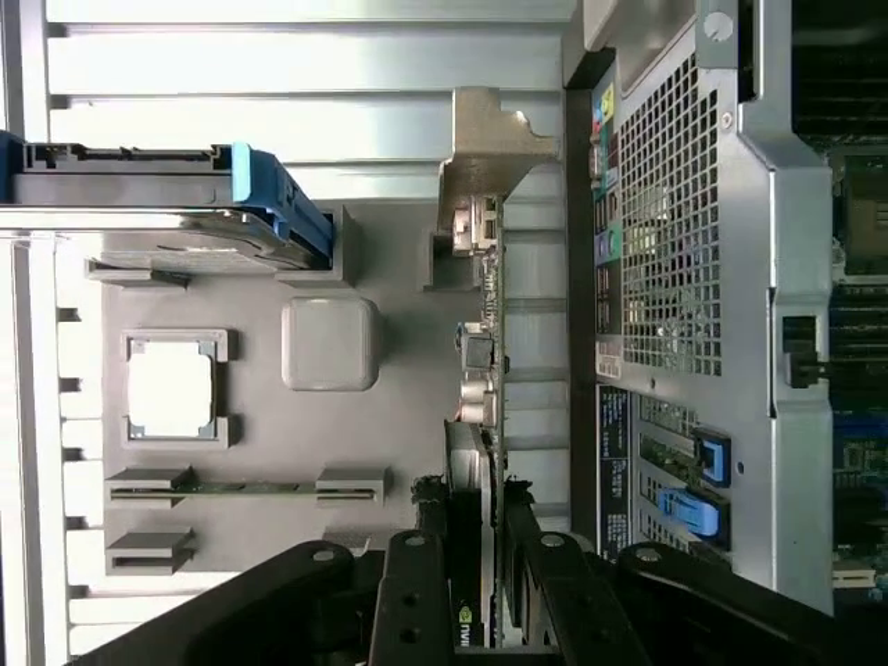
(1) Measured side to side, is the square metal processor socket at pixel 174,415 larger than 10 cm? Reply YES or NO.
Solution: NO
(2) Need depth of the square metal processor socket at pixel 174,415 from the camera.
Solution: Maybe 11.4 in.
